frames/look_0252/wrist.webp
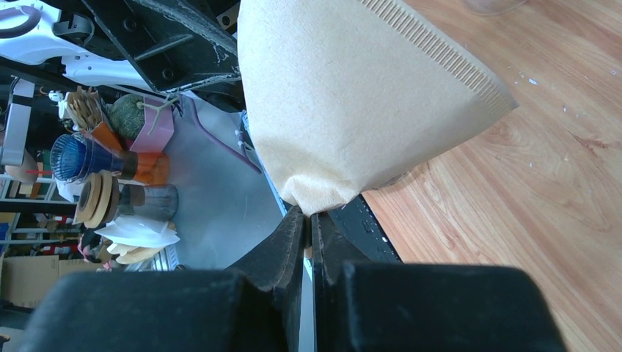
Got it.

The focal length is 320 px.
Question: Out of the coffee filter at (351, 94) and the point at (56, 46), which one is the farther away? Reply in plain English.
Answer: the point at (56, 46)

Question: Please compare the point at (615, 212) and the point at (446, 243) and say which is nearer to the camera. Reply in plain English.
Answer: The nearer one is the point at (615, 212).

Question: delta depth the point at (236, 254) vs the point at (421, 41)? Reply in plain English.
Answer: It's 461 millimetres deeper.

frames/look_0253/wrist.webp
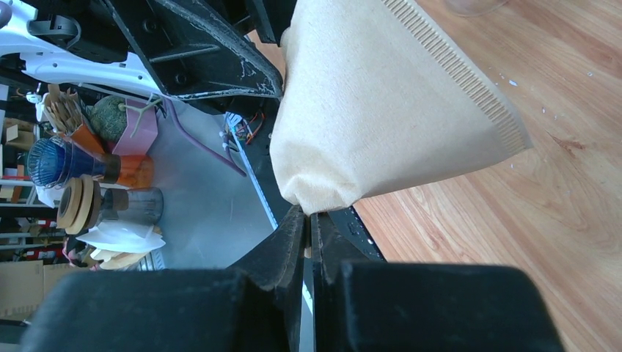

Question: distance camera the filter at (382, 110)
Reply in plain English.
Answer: Approximately 113 millimetres.

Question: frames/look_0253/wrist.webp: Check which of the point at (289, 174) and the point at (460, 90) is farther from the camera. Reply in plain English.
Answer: That's the point at (289, 174).

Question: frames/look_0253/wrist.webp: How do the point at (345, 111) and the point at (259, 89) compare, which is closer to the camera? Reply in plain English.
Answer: the point at (345, 111)

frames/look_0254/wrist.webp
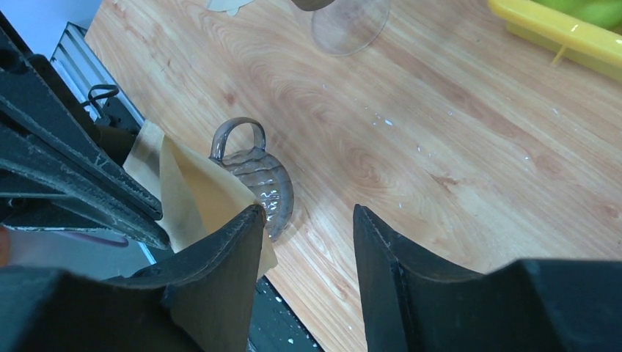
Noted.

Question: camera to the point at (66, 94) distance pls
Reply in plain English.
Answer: 152 millimetres or so.

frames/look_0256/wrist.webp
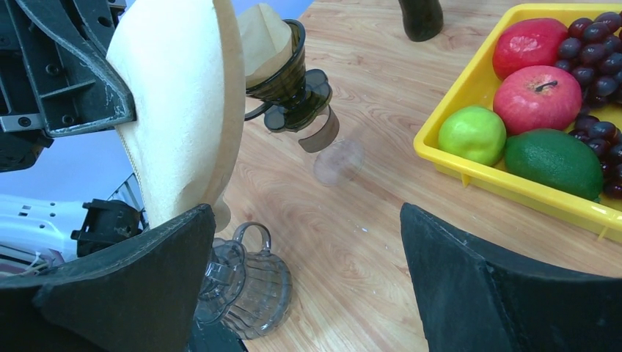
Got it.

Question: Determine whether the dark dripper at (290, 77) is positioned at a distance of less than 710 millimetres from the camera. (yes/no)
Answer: Yes.

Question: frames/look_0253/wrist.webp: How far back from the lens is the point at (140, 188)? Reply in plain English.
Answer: Roughly 769 millimetres from the viewpoint.

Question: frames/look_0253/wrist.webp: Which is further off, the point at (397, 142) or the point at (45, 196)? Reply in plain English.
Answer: The more distant is the point at (45, 196).

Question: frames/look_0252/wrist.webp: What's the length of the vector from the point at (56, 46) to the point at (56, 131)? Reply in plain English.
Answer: ~420 millimetres

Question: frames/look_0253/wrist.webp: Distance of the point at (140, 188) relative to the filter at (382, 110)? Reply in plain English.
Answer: Just about 791 millimetres.

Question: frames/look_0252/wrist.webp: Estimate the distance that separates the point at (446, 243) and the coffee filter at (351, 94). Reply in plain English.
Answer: The distance is about 267 millimetres.

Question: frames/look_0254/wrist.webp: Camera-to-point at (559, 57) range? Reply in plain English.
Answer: 219 millimetres from the camera.

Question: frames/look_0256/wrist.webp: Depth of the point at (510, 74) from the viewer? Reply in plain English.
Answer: The camera is 374 millimetres from the point at (510, 74).

